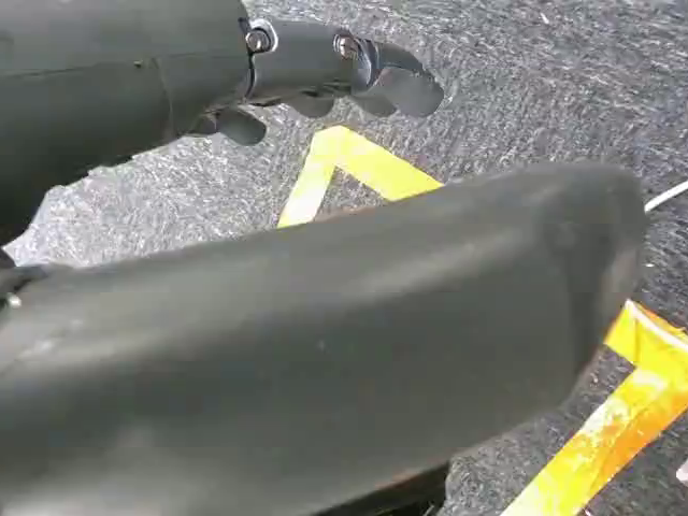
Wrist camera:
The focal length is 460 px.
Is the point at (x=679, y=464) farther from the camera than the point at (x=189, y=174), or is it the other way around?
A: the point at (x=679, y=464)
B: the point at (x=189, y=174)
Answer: B
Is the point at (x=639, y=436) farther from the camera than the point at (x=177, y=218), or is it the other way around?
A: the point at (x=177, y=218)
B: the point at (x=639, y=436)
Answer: A
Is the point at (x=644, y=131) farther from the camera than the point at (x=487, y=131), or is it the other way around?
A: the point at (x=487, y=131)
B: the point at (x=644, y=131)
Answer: A
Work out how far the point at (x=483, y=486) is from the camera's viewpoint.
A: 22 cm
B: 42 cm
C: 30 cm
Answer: B
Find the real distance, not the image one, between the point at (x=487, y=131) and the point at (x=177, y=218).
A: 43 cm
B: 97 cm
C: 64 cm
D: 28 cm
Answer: A
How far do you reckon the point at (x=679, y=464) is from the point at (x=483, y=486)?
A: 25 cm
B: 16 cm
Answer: B
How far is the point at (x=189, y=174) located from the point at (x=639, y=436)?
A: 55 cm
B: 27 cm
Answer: A
